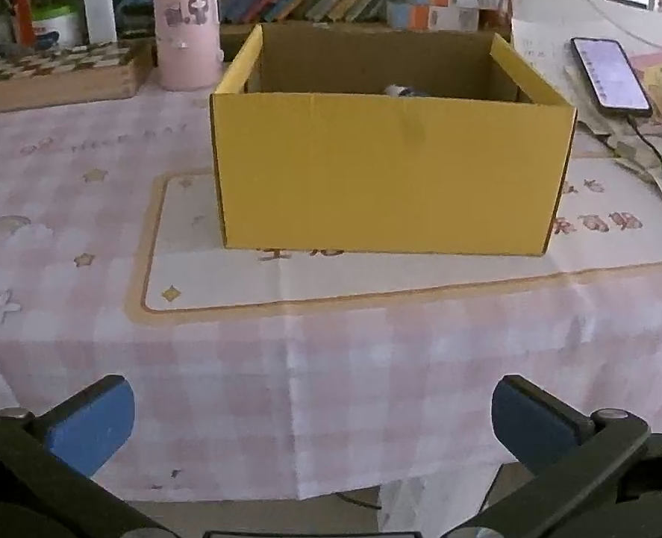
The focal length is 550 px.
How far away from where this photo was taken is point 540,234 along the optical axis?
0.39m

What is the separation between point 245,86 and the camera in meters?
0.43

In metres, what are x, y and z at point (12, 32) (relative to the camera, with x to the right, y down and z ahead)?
(-0.600, -0.444, 0.862)

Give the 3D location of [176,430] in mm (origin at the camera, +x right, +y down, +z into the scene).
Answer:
(-107, 114, 368)

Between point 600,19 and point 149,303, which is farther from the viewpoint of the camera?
point 600,19

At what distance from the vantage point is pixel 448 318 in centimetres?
34.9

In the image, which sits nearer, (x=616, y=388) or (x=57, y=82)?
(x=616, y=388)

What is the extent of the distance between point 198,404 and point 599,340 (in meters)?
0.28

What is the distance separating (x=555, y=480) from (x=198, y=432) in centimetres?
33.7

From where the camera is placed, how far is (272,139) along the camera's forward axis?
34.7cm

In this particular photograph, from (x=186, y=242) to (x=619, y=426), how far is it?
1.193 feet

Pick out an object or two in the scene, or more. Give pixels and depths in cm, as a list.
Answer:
- lit phone (610,74): 61.9 cm
- yellow cardboard box (391,170): 35.8 cm
- cream mat (406,282): 37.4 cm

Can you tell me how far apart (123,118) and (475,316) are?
477 millimetres

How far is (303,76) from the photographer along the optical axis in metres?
0.53

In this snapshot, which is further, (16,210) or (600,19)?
(600,19)

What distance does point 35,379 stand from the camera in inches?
13.14

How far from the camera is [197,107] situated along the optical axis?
0.63m

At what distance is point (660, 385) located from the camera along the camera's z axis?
413mm
